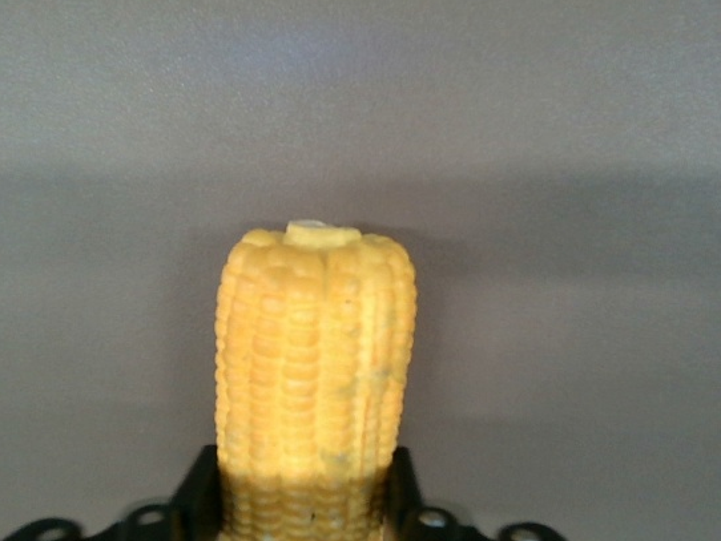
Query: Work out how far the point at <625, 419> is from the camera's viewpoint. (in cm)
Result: ~16 cm
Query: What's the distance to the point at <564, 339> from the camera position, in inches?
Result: ~6 in
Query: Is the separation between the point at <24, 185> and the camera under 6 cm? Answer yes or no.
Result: no
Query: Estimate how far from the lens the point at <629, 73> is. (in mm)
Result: ~138 mm
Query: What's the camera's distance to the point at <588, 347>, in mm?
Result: ~156 mm
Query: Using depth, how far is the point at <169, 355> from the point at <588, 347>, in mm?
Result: ~130 mm
